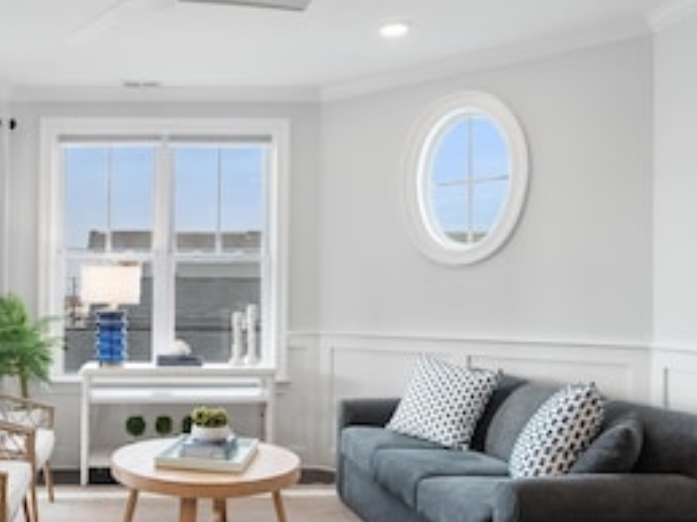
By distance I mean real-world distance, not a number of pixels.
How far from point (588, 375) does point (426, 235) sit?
1.26m

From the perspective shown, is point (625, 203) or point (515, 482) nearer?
point (515, 482)

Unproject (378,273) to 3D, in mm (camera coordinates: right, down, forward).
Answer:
(156, 89, 5441)

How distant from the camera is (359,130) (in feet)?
18.2

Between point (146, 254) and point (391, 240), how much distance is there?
1.68 metres

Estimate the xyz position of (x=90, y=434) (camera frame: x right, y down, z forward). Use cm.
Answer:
(-177, 119, 517)

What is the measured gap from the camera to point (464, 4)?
13.9 ft

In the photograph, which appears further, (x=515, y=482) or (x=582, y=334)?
(x=582, y=334)

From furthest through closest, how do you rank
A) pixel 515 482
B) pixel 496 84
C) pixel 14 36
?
pixel 496 84 → pixel 14 36 → pixel 515 482

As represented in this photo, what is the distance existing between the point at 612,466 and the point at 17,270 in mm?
3912

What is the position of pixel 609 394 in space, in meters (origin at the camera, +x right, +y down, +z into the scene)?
(1.34, 0.73, 4.62)

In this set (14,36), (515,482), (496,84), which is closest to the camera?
(515,482)

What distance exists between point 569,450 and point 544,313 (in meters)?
1.60

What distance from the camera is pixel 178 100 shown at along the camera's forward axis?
5.45 metres

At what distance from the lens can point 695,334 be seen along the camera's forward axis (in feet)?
13.9

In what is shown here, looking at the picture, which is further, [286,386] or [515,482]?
[286,386]

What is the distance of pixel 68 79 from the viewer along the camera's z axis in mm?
5079

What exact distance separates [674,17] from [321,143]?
2209mm

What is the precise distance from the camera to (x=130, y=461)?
11.3 ft

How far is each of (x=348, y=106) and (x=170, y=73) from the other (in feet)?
4.09

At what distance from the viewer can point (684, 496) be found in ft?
9.56

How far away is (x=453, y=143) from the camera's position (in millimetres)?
5279

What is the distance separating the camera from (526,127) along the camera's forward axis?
495 cm
